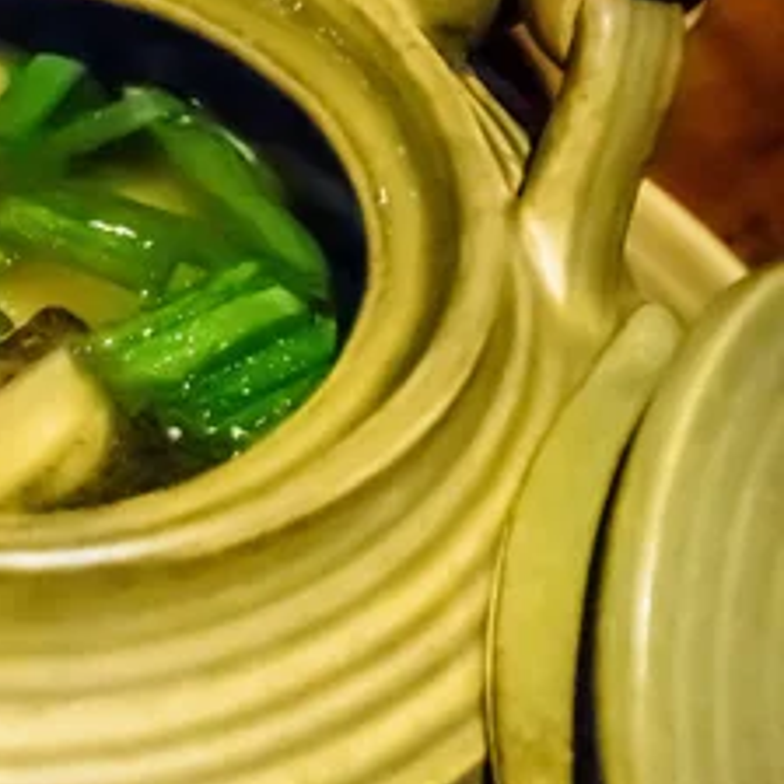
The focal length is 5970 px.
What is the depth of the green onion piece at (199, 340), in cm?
56.2
